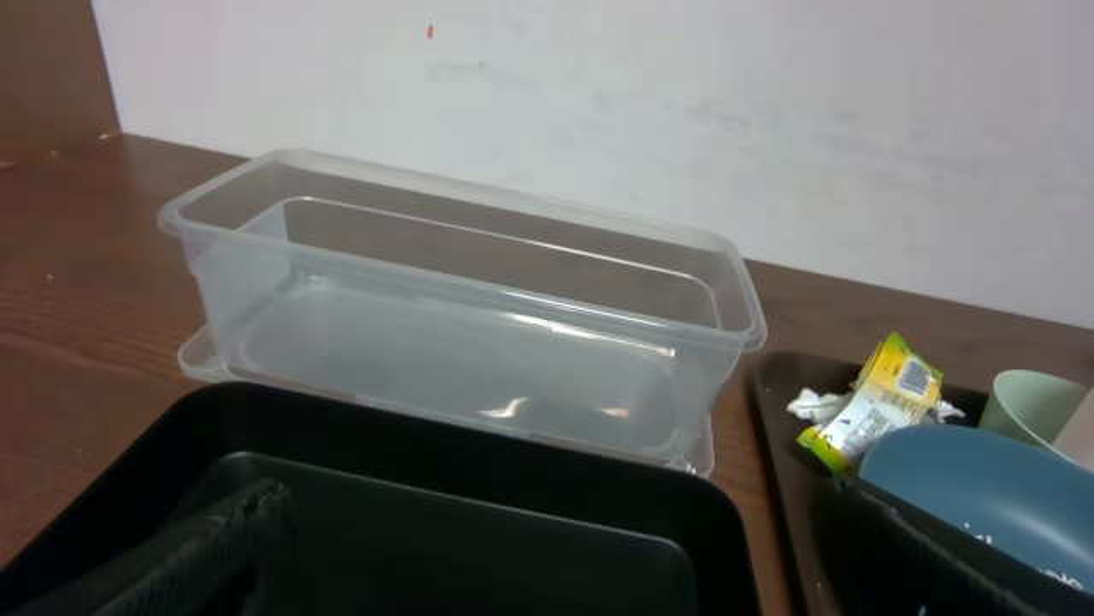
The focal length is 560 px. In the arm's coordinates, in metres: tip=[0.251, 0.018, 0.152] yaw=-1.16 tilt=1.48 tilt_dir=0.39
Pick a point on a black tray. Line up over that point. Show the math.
Black tray: pixel (462, 521)
Where the gripper would land: below the picture
Error right in the picture: about -0.015 m
Error up in the picture: about 0.117 m
Picture right, in the arm's axes = (cos(yaw), sin(yaw)) = (cos(-1.16), sin(-1.16)) = (0.399, -0.917)
Picture up, in the arm's axes = (-sin(yaw), cos(yaw)) = (0.917, 0.399)
Move = error right * picture right + error up * picture up = -0.015 * (0.399, -0.917) + 0.117 * (0.917, 0.399) = (0.101, 0.060) m
Goal = tip + move = (0.251, 0.018) + (0.101, 0.060) = (0.352, 0.078) m
Length of the move = sqrt(0.101^2 + 0.060^2) = 0.117 m
Lined up already (within 0.02 m)? 0.117 >= 0.02, so no
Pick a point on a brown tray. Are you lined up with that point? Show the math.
Brown tray: pixel (788, 370)
Where the gripper would land: below the picture
Error right in the picture: about 0.216 m
Error up in the picture: about 0.281 m
Picture right, in the arm's axes = (cos(yaw), sin(yaw)) = (cos(-1.16), sin(-1.16)) = (0.399, -0.917)
Picture up, in the arm's axes = (-sin(yaw), cos(yaw)) = (0.917, 0.399)
Move = error right * picture right + error up * picture up = 0.216 * (0.399, -0.917) + 0.281 * (0.917, 0.399) = (0.344, -0.086) m
Goal = tip + move = (0.251, 0.018) + (0.344, -0.086) = (0.595, -0.068) m
Length of the move = sqrt(0.344^2 + (-0.086)^2) = 0.355 m
Lined up (within 0.02 m)? 0.355 >= 0.02, so no
